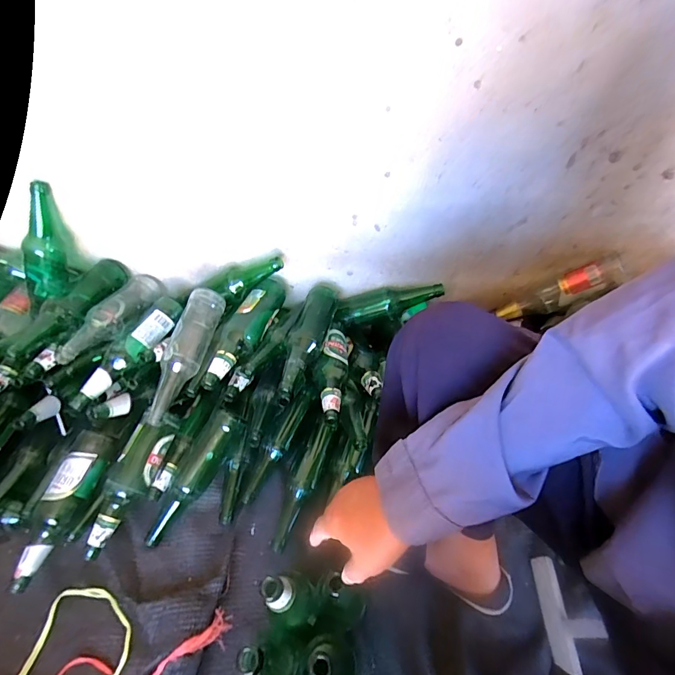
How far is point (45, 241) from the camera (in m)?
0.724
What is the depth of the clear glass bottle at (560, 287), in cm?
83.2
